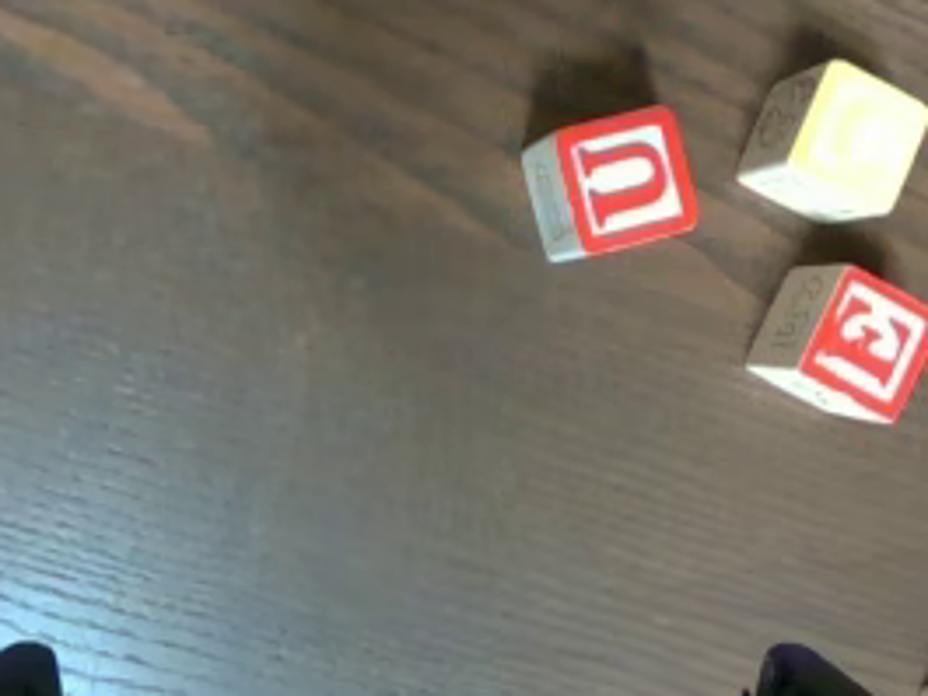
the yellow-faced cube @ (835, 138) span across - 37 mm.
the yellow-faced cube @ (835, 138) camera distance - 274 mm.
